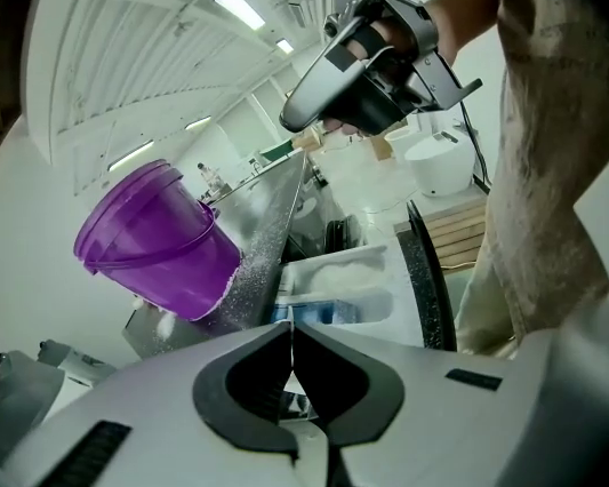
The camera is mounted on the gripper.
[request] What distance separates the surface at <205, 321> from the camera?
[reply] 18 cm.
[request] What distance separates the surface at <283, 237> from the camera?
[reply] 21 cm.
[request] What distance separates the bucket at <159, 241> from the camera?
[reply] 13 cm.
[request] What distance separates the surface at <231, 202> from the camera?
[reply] 51 cm.
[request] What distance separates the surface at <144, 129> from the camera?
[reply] 214 cm.
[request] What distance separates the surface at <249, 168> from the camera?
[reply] 511 cm.
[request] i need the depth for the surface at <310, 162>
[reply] 43 cm.
